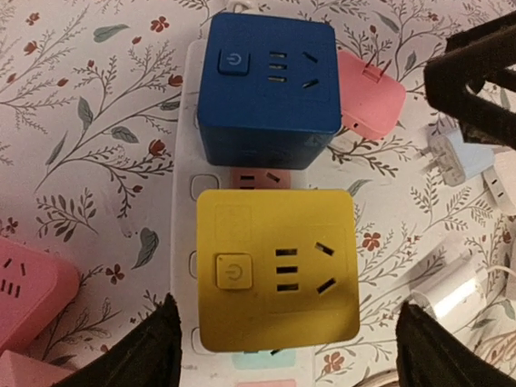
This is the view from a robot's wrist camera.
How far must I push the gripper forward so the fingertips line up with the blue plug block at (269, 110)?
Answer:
2.2 inches.
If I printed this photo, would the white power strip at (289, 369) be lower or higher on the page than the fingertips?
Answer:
Lower.
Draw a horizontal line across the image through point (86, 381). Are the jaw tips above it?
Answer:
Yes.
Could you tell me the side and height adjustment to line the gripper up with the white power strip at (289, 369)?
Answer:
Right by 0.0 inches, down by 2.9 inches.
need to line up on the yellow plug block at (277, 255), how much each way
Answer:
Left by 0.2 inches, up by 0.5 inches.
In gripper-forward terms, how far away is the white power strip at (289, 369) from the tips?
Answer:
0.8 inches.
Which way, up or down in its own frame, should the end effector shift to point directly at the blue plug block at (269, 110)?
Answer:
Up.
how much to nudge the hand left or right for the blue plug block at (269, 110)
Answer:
Left by 0.3 inches.
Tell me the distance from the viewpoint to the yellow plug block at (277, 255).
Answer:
4.1 inches.
